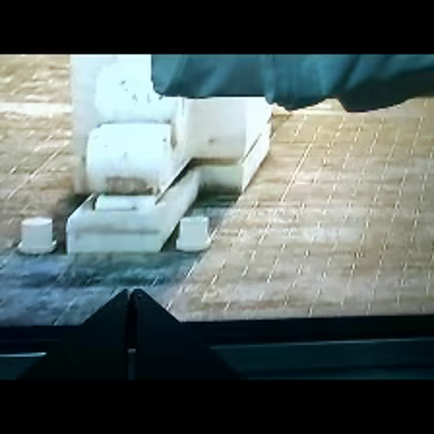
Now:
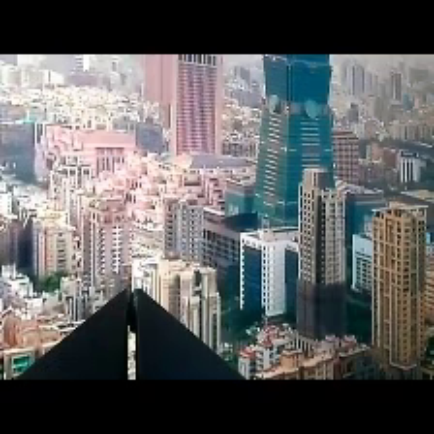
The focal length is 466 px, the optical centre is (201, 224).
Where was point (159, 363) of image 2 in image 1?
on the gripper
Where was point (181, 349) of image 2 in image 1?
on the gripper
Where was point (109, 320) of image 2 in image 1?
on the gripper
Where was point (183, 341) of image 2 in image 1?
on the gripper
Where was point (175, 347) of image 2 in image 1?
on the gripper
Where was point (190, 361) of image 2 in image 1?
on the gripper
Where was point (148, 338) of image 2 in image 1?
on the gripper
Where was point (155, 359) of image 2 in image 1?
on the gripper
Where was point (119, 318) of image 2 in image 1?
on the gripper
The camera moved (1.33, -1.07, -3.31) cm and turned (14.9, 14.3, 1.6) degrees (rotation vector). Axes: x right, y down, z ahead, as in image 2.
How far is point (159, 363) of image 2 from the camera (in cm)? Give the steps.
In image 1: it moves with the camera, so can't triangulate
Depth by eye ≈ 10.7 cm
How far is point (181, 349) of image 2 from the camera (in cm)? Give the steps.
In image 1: it moves with the camera, so can't triangulate
Depth by eye ≈ 11.4 cm
